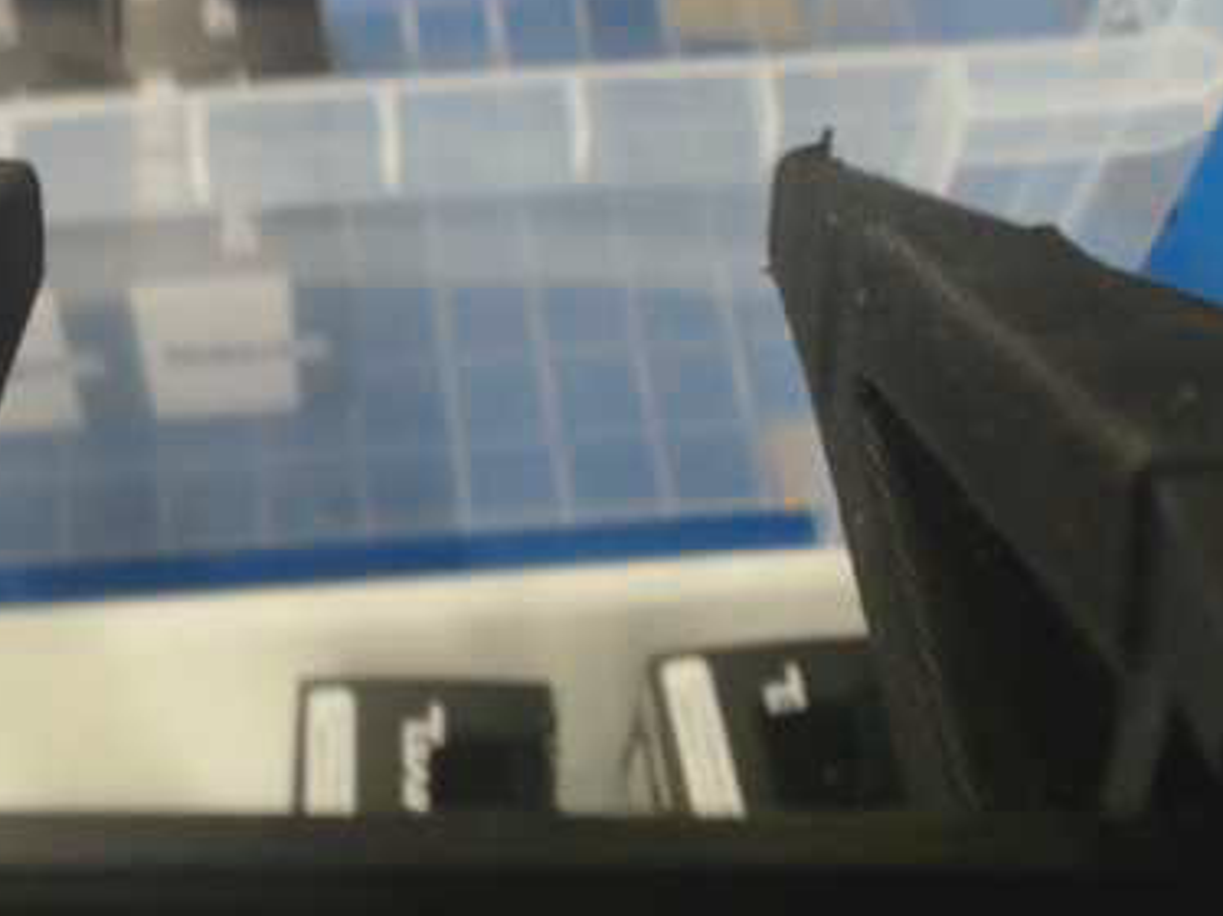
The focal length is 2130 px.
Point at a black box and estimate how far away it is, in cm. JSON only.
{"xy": [426, 750], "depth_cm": 37.5}
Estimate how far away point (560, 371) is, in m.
0.415
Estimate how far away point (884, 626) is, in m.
0.135
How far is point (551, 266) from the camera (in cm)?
38.0
